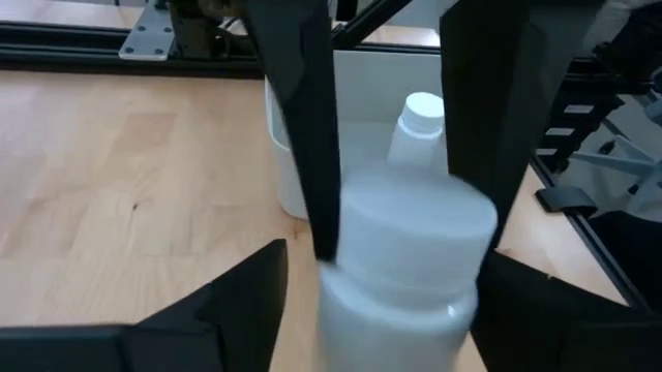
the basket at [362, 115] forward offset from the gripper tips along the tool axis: 262 millimetres
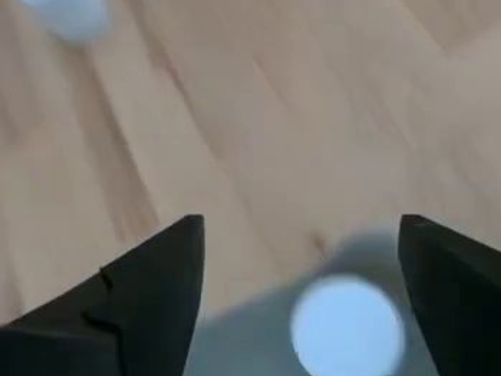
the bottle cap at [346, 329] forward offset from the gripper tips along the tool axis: 28 millimetres
